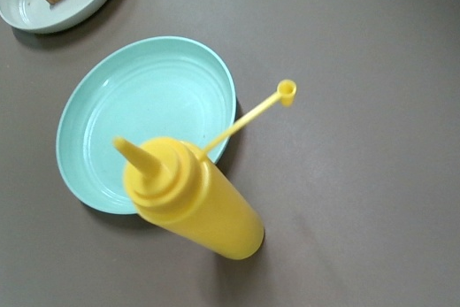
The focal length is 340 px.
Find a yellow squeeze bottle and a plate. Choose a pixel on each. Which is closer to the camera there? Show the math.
Yellow squeeze bottle: at (178, 189), depth ~ 16.5 cm
Plate: at (162, 86), depth ~ 37.2 cm
Comparison: 16.5 < 37.2
Closer to the camera: yellow squeeze bottle
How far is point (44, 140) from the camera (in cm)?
40.3
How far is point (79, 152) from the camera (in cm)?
36.4
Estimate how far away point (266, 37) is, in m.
0.365
